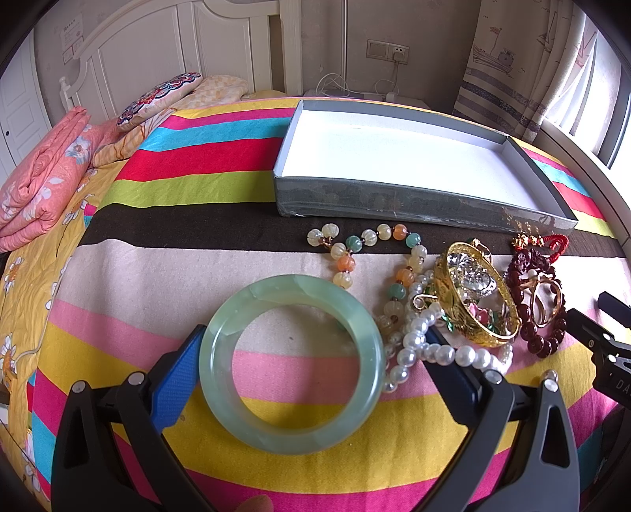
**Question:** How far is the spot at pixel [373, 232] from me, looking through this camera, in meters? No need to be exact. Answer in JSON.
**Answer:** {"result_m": 0.14}

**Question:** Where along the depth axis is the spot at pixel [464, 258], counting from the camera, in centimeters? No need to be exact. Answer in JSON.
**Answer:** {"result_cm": 12}

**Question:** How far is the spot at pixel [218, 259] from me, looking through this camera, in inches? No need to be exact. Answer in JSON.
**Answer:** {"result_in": 6}

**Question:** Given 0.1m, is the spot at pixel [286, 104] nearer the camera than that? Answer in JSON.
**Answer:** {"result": false}

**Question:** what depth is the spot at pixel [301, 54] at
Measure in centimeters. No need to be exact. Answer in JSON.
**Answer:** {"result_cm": 71}

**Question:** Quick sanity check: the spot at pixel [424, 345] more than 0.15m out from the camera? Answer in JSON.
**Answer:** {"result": false}

